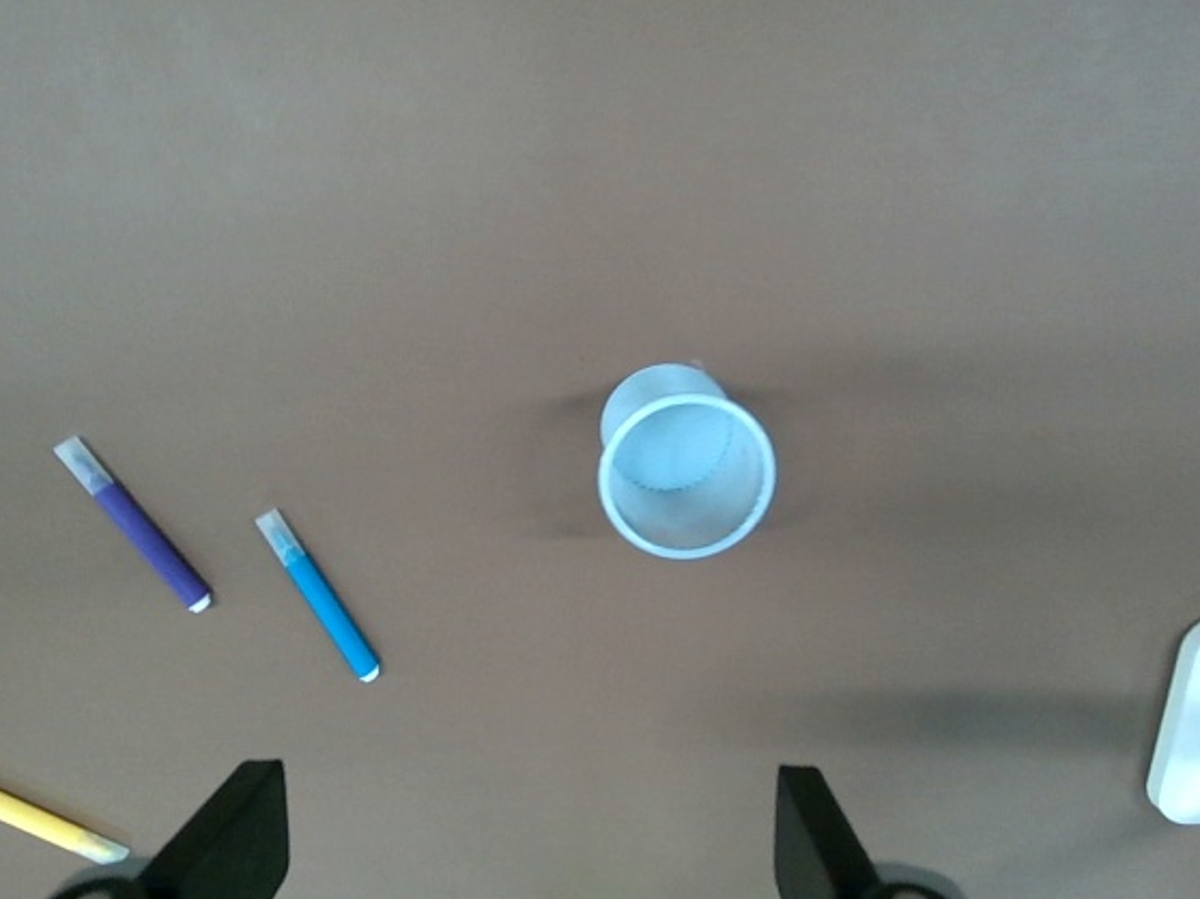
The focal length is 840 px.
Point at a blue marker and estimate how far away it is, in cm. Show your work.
Location: (315, 594)
Endpoints: (264, 512), (375, 679)
Size in pixels = √((375 - 264)² + (679 - 512)²) = 201 px
Physical size ≈ 13.3 cm
Distance = focal length · physical size / size in pixels = 840 · 13.3 / 201 = 55.6 cm
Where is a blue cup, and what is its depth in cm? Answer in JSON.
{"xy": [687, 472], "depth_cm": 52.4}
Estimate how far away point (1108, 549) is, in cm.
55.4
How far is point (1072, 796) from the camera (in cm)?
62.1
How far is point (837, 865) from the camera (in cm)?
11.5
